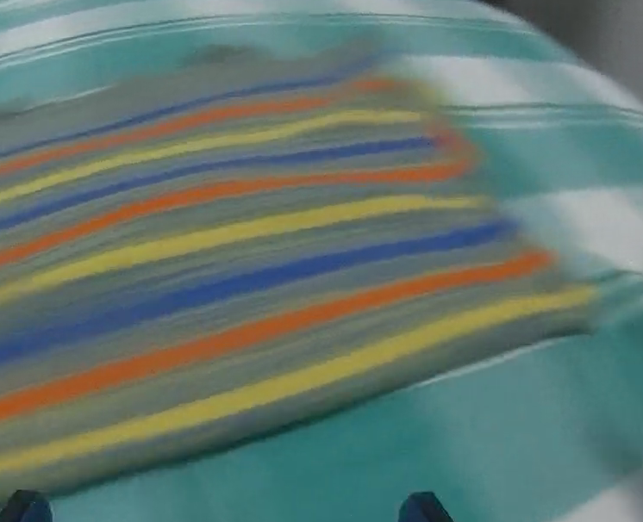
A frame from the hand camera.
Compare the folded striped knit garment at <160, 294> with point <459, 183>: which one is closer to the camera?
folded striped knit garment at <160, 294>

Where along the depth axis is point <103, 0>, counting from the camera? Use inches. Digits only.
18.7

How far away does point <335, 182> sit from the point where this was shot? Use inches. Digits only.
11.2

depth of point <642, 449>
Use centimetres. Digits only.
19.5

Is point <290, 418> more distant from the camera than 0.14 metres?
Yes.

